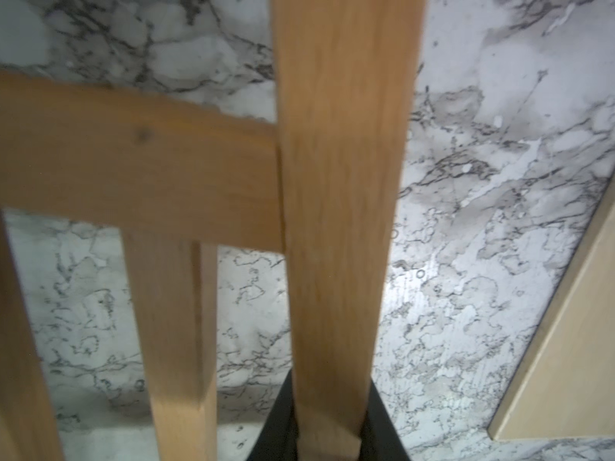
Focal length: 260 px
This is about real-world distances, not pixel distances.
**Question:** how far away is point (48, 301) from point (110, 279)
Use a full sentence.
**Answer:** The vector from point (110, 279) to point (48, 301) has a length of 3.2 cm.

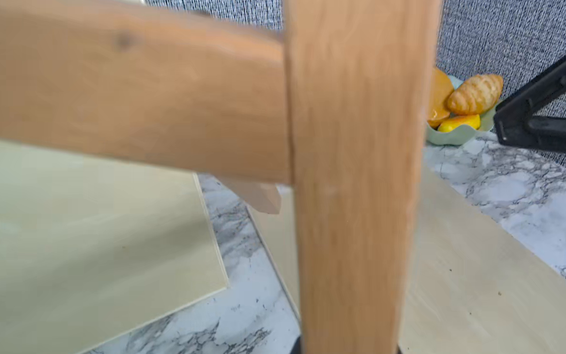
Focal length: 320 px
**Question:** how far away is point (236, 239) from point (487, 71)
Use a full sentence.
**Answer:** The vector from point (487, 71) to point (236, 239) has a length of 59.4 cm.

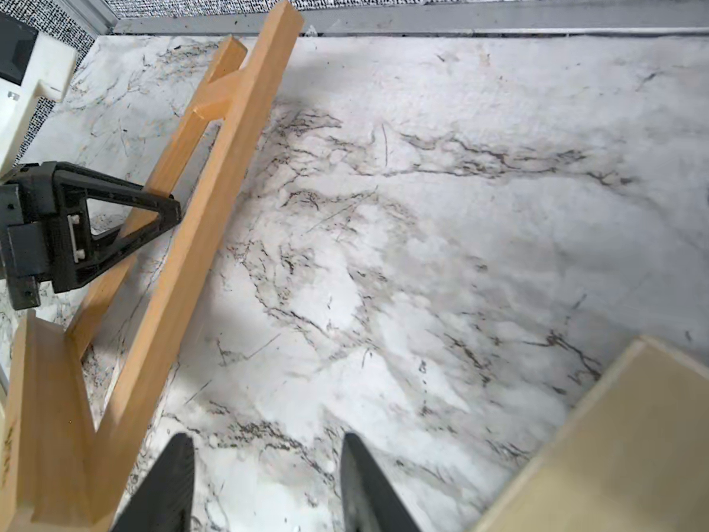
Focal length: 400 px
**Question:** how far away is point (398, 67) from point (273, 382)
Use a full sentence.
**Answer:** The vector from point (273, 382) to point (398, 67) has a length of 19.3 cm.

